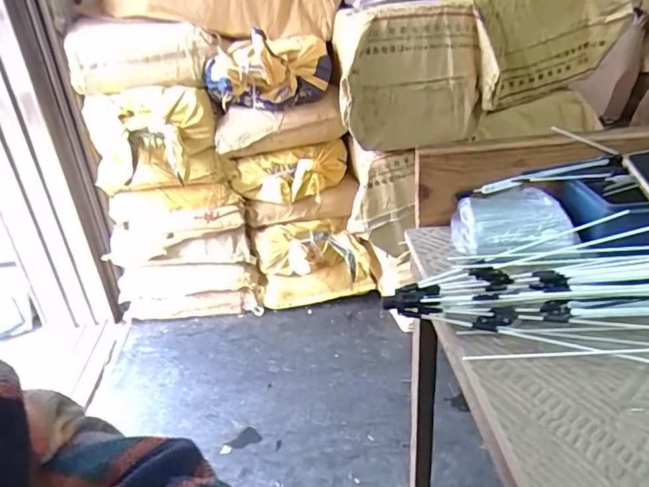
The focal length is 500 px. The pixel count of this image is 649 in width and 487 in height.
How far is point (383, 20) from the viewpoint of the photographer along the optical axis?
1292 millimetres

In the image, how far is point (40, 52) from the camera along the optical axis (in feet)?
4.91

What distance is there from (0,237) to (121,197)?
86.1 centimetres

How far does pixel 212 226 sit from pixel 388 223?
2.007 ft

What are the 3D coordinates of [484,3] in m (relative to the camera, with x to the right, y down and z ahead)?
(0.415, -0.621, 1.304)

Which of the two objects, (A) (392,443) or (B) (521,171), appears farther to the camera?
(A) (392,443)

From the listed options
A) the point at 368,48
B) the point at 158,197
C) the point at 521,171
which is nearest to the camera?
the point at 521,171

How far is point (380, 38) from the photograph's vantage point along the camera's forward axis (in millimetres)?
1314

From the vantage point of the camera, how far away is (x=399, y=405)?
145.9 cm

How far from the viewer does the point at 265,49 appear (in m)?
1.50

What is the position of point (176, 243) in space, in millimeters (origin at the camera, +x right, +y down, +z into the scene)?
(-515, 1, 1759)

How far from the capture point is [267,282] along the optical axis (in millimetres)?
1913

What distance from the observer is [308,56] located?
5.199ft

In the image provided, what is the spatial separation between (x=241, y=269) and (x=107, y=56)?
2.658ft

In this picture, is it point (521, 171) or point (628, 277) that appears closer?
point (628, 277)

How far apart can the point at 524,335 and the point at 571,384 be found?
0.05 meters

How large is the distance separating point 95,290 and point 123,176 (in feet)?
1.67

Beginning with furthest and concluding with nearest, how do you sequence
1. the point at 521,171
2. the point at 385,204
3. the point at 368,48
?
the point at 385,204 → the point at 368,48 → the point at 521,171

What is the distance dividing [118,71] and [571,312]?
1541mm

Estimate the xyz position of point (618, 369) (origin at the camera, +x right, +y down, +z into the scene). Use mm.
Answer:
(228, 98, 390)

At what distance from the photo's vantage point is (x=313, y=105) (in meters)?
1.65

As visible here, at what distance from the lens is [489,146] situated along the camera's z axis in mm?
575
